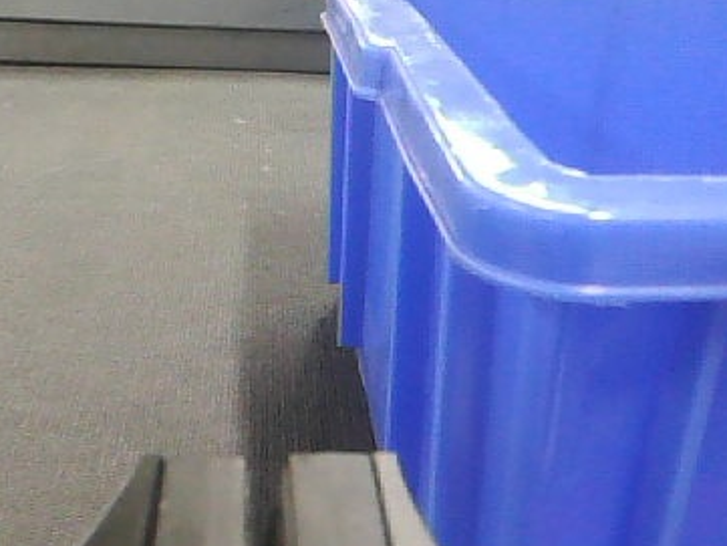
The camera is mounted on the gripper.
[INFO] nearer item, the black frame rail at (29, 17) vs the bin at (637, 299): the bin
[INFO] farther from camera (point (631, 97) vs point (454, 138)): point (631, 97)
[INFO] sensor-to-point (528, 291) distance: 17.4 cm
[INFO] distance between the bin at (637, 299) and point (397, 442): 13.3 cm
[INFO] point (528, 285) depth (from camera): 17.3 cm
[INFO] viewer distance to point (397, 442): 29.3 cm
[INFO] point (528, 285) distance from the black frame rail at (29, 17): 85.7 cm
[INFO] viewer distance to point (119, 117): 80.7 cm
